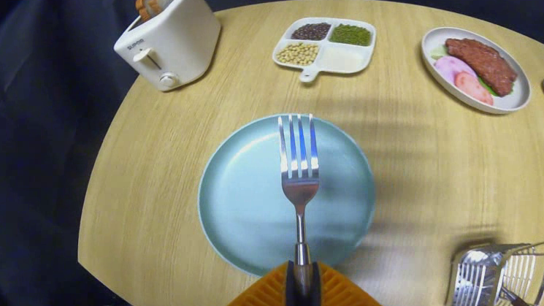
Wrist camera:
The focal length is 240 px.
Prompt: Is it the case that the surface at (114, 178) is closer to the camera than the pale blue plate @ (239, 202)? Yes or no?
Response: no

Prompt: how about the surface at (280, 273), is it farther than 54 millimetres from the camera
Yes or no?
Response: yes

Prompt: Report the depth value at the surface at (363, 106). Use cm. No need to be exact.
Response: 30

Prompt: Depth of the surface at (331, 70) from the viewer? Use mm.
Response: 328

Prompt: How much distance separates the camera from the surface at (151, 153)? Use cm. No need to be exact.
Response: 40

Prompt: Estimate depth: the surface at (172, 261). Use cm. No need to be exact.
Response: 30

